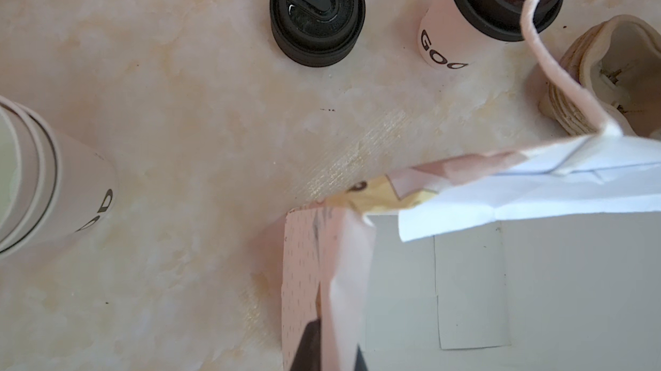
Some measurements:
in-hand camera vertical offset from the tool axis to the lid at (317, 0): 4.2 cm up
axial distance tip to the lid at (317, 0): 27.3 cm
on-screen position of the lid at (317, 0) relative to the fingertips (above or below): above
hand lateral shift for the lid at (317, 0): 0.6 cm left
